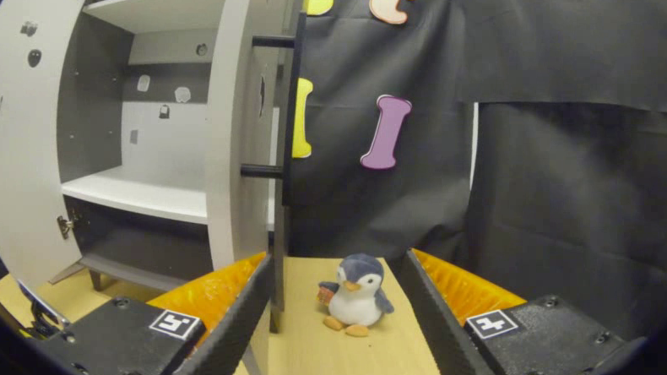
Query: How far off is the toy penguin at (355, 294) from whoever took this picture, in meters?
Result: roughly 0.551 meters
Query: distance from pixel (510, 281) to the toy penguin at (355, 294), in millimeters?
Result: roughly 555 millimeters
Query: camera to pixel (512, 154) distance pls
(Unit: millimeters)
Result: roughly 690 millimeters
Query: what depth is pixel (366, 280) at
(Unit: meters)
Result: roughly 0.526 meters
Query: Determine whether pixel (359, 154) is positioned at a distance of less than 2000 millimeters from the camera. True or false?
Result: true
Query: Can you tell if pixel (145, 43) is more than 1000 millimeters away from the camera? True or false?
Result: false
